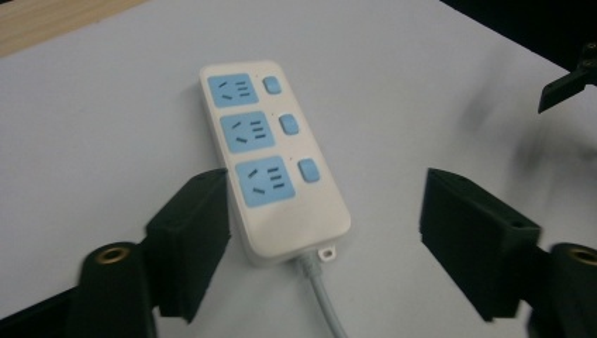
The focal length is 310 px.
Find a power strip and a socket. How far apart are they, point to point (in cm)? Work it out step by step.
Power strip: at (289, 207), depth ≈ 20.3 cm
Socket: at (266, 185), depth ≈ 20.7 cm
Gap across the image ≈ 2.1 cm
Depth gap = 20.7 − 20.3 = 0.4 cm
Total distance = √(gap across the image² + depth gap²) = √(2.1² + 0.4²) = 2.1 cm
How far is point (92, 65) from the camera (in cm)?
26.1
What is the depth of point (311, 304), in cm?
20.2
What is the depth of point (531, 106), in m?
0.365
